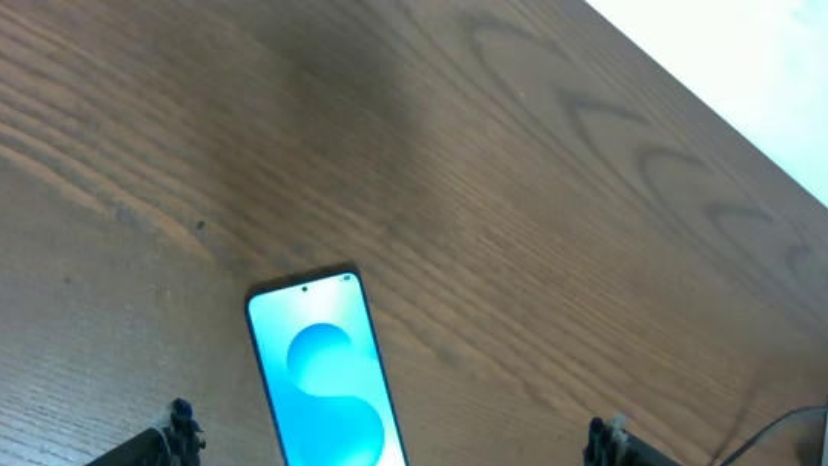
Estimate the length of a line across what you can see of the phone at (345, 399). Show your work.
True span: about 7.3 cm
Edges: (273, 418), (388, 388)
Apparent span = sqrt((388 - 273)^2 + (418 - 388)^2) = 119 px
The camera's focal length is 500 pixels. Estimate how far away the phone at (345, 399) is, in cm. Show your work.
Distance from the camera = focal length * true span / apparent span = 500 * 7.3 / 119 = 30.7 cm
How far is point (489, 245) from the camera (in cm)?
37.7
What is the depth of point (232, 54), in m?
0.310
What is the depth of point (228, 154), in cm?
30.3
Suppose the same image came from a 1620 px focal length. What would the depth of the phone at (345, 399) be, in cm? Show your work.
Distance from the camera = focal length * true span / apparent span = 1620 * 7.3 / 119 = 99.4 cm
